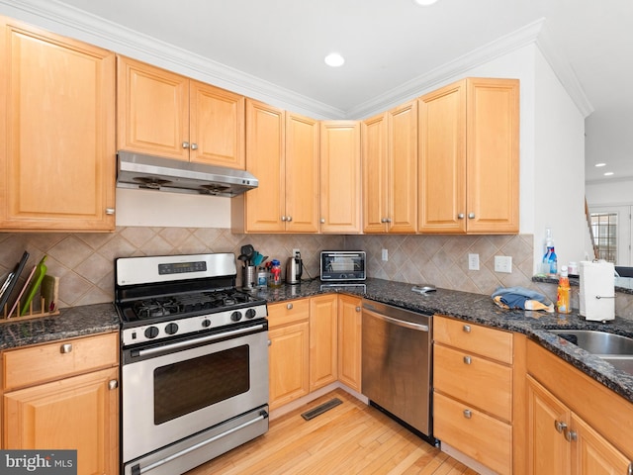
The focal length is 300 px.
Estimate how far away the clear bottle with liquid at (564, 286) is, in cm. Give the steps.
Edges: (563, 265), (563, 313)
Real size ≈ 27.3 cm
Size in pixels = 313 - 265 = 48 px
Distance = focal length * real size / size in pixels = 300 * 27.3 / 48 = 170.6 cm
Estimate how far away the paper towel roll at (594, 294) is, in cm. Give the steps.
Edges: (599, 260), (599, 321)
Real size ≈ 31.7 cm
Size in pixels = 321 - 260 = 61 px
Distance = focal length * real size / size in pixels = 300 * 31.7 / 61 = 155.9 cm
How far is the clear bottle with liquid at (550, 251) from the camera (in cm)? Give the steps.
Edges: (549, 228), (549, 275)
Real size ≈ 31.5 cm
Size in pixels = 275 - 228 = 47 px
Distance = focal length * real size / size in pixels = 300 * 31.5 / 47 = 201.1 cm
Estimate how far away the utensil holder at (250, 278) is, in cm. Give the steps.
Edges: (249, 265), (249, 289)
Real size ≈ 20.7 cm
Size in pixels = 289 - 265 = 24 px
Distance = focal length * real size / size in pixels = 300 * 20.7 / 24 = 258.8 cm
